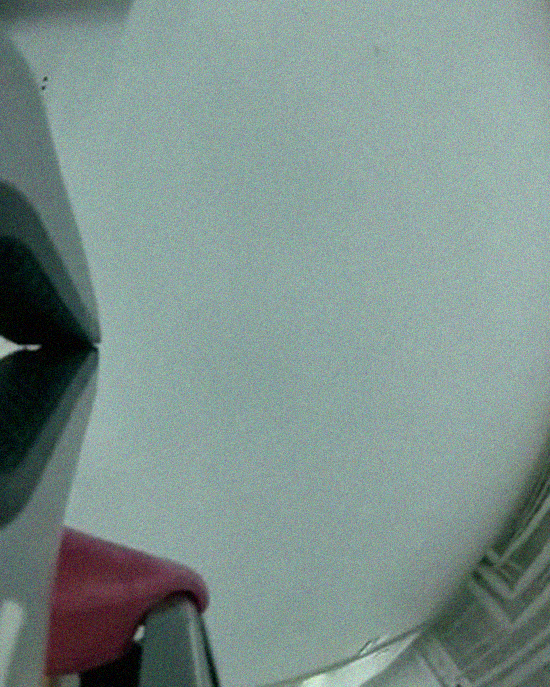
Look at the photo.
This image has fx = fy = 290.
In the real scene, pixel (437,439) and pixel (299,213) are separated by 74.9cm, point to point.
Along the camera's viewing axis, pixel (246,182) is 42.7cm out.
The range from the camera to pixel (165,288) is 42.7cm.
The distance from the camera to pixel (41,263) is 5.7cm.
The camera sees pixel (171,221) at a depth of 40.3cm.
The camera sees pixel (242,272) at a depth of 46.5cm.
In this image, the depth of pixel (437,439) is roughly 79.8cm.
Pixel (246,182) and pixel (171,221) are 13.6cm apart.
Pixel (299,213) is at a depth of 47.3cm.
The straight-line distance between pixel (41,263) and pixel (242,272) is 41.9cm.
